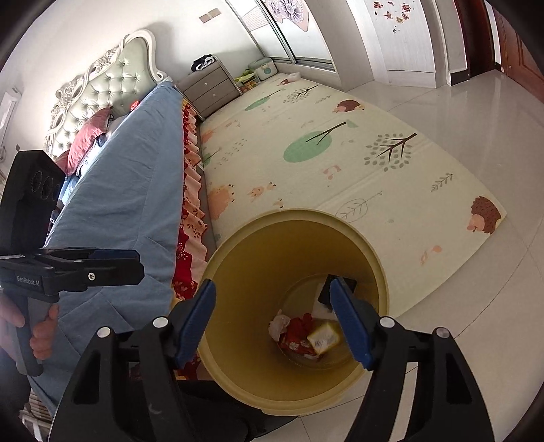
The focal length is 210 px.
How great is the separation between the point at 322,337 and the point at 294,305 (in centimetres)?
11.7

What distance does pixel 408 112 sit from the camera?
638 millimetres

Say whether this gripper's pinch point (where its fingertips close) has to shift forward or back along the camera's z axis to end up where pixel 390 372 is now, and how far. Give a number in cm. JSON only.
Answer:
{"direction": "back", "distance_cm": 8.6}

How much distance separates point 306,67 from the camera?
1051 millimetres

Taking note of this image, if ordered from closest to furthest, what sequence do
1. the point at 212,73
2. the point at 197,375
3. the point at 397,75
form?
the point at 197,375 → the point at 397,75 → the point at 212,73

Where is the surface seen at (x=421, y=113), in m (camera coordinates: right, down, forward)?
(0.629, -0.481, 0.606)

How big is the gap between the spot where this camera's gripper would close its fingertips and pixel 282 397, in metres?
0.192

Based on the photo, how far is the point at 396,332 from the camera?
62mm

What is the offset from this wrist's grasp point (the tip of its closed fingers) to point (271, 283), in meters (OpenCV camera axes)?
(0.001, 0.083, 0.320)

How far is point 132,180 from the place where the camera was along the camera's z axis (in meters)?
0.426

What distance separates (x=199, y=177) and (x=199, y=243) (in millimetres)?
377

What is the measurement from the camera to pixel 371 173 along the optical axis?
1.919ft

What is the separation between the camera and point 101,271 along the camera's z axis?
100mm

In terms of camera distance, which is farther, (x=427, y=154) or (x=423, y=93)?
(x=423, y=93)

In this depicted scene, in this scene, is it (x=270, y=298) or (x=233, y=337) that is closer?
(x=233, y=337)

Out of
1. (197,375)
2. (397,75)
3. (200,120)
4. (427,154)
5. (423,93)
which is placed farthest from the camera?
(200,120)

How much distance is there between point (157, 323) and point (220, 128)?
1.433 m

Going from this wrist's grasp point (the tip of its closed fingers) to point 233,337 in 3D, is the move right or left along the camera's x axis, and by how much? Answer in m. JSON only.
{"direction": "left", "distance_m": 0.068}

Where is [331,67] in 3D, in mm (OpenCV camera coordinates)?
(330, -884, 856)

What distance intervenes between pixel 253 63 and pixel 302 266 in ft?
6.426

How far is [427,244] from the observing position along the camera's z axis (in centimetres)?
41.0

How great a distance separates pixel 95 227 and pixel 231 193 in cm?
60.0

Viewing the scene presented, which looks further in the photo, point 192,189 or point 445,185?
point 192,189

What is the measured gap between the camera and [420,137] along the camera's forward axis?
553 mm

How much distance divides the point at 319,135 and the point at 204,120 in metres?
1.227

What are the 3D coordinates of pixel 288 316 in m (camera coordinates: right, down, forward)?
(0.043, 0.212, 0.472)

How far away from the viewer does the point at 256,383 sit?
0.811 ft
